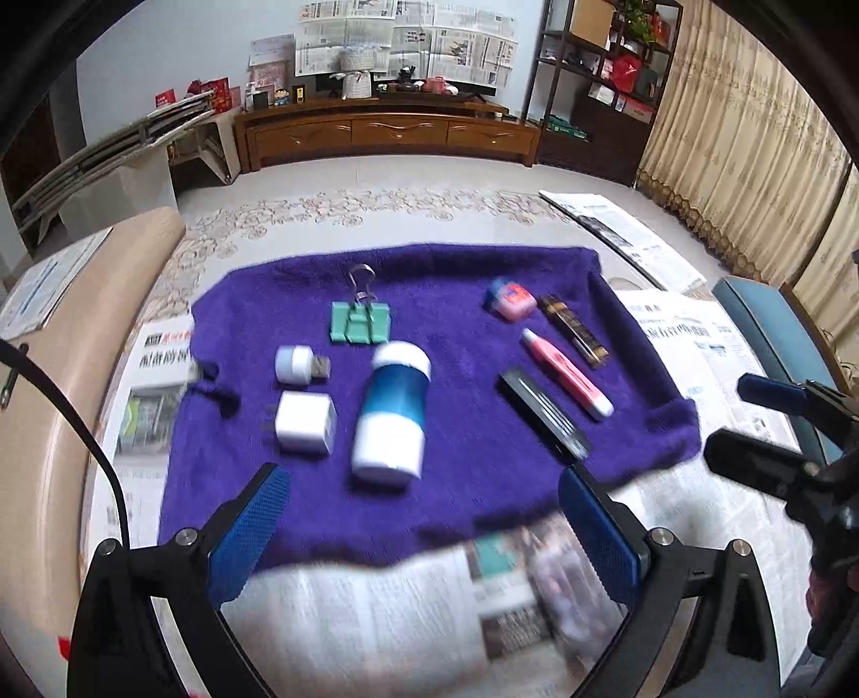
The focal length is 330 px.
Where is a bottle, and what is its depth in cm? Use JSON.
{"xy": [389, 432], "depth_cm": 16.0}
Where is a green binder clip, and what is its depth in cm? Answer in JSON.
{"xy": [362, 321], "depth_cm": 23.0}
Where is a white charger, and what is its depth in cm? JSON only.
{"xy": [305, 420], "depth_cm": 16.9}
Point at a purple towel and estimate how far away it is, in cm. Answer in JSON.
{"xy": [490, 475], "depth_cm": 18.6}
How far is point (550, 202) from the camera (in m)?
0.45
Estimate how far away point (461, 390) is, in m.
0.22
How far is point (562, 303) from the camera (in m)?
0.27
